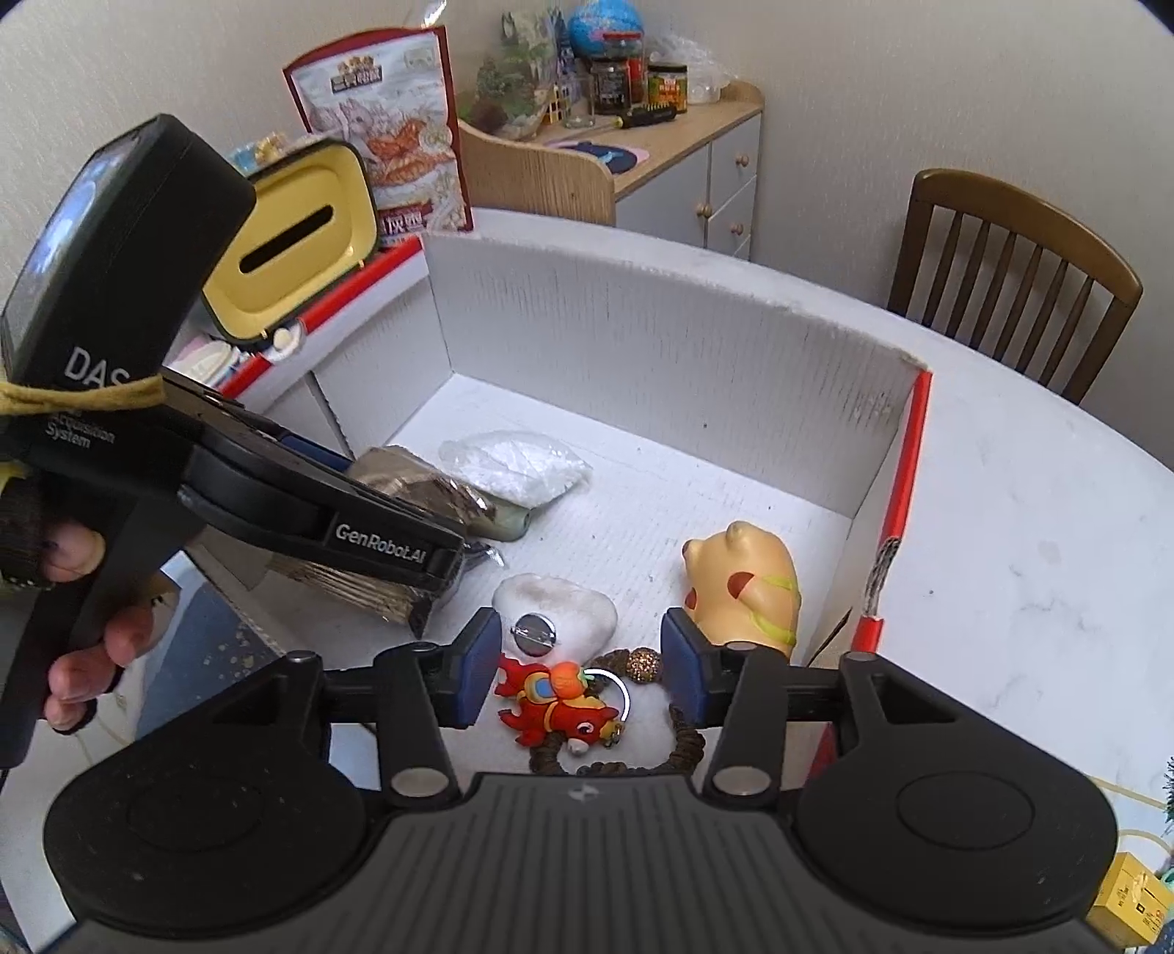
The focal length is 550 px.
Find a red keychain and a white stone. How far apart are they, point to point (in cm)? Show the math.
Red keychain: at (558, 709), depth ≈ 20.2 cm
White stone: at (566, 610), depth ≈ 22.4 cm
Gap in the image plane ≈ 3.6 cm
Depth gap = 22.4 - 20.2 = 2.2 cm
Total distance = sqrt(gap in the image plane^2 + depth gap^2) = sqrt(3.6^2 + 2.2^2) = 4.2 cm
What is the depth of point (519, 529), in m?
0.275
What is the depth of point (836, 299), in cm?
40.2
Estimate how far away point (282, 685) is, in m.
0.075
